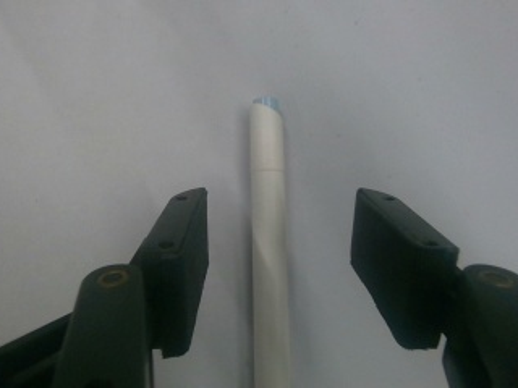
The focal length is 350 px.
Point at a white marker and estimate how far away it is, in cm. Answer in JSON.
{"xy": [269, 256], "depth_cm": 12.5}
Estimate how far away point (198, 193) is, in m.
0.098
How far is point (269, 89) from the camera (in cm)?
14.2
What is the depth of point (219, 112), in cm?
13.8
